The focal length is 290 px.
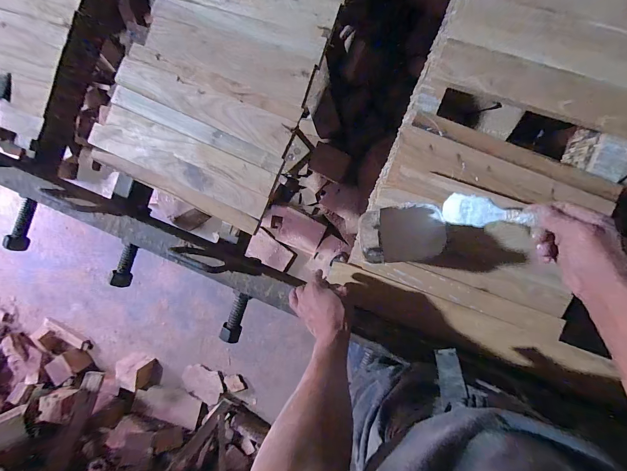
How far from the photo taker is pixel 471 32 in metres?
0.574

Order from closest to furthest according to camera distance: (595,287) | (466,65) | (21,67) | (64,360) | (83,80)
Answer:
1. (595,287)
2. (466,65)
3. (21,67)
4. (83,80)
5. (64,360)

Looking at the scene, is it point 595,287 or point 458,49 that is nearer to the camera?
point 595,287

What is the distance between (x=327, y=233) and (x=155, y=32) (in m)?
0.884

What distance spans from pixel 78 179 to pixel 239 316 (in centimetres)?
153.0

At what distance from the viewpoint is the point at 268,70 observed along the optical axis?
65.0 cm

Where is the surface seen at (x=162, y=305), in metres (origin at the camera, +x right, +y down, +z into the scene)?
(-0.793, 0.366, 1.518)

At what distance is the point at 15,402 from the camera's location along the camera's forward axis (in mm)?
1616

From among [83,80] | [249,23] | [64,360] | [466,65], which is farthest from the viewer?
[64,360]

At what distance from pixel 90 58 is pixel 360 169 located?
0.923m

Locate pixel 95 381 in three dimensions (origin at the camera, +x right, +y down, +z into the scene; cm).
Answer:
(-109.5, 73.1, 145.2)

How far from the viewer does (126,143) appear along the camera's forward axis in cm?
70.9

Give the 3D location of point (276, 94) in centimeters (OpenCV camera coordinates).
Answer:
(-8.3, -31.5, 64.6)

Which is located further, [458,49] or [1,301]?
[1,301]

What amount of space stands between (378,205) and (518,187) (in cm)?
26.7

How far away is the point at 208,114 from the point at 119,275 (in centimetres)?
43.8

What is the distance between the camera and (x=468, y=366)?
535mm

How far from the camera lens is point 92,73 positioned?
2.821ft

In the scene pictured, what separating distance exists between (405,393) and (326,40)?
2.303 feet

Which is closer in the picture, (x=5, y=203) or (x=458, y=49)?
(x=458, y=49)

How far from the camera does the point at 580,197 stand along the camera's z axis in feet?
1.812

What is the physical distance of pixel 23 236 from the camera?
793 millimetres

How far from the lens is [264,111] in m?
0.652
